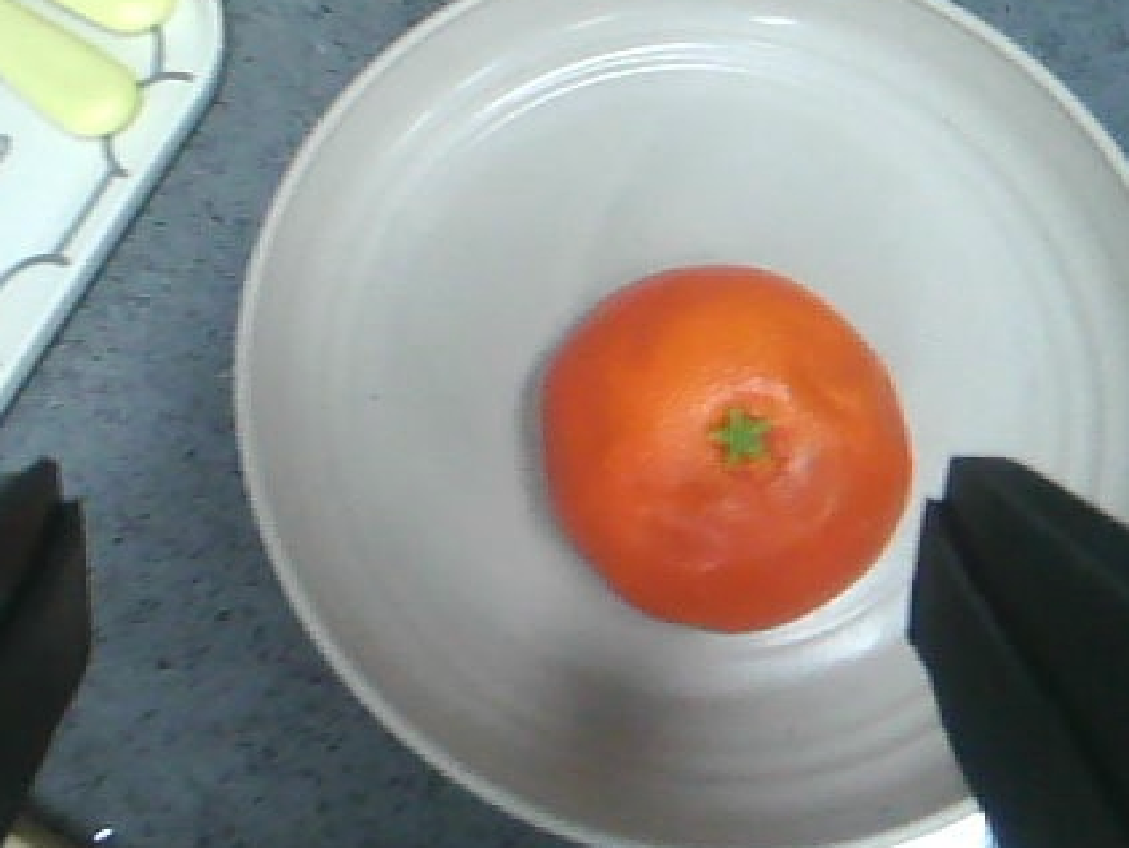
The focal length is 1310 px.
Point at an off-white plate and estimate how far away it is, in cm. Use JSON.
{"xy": [627, 113], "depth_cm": 31.5}
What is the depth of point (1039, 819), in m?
0.093
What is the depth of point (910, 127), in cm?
30.3
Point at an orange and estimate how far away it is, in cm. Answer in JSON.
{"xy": [721, 421], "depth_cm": 23.5}
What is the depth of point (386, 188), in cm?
30.6
